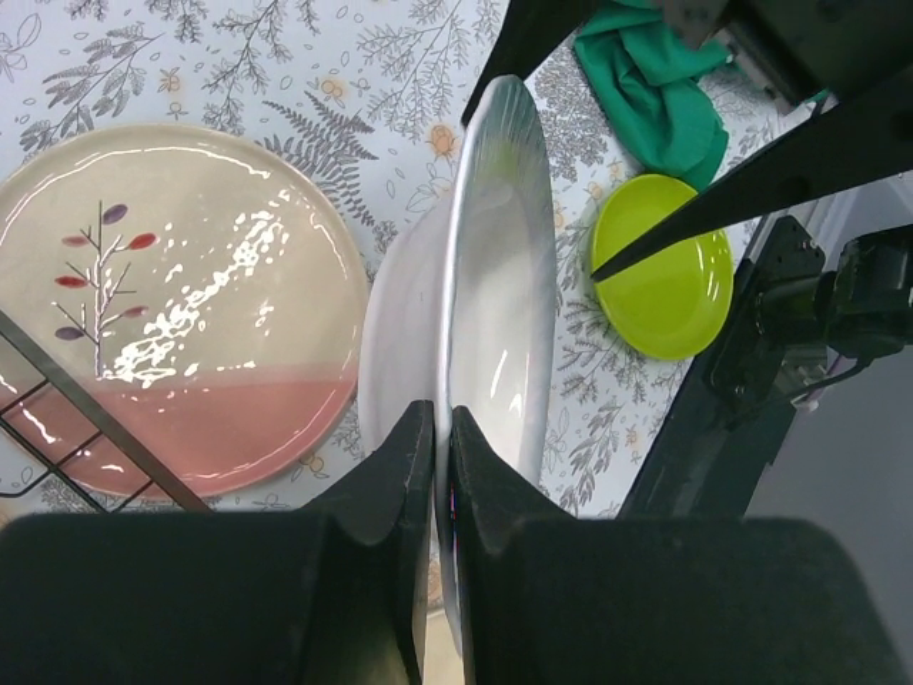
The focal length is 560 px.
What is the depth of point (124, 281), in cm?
30.3
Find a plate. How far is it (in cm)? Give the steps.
Position in the image: (189, 277)
Opposite edges: (53, 150), (338, 417)
Size in pixels = √((338 - 53)² + (417 - 150)²) = 391 px
Actual size ≈ 21.0 cm
Depth = focal length · actual size / size in pixels = 560 · 21.0 / 391 = 30.1 cm
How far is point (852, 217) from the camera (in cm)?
58.6
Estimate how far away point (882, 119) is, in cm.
12.5
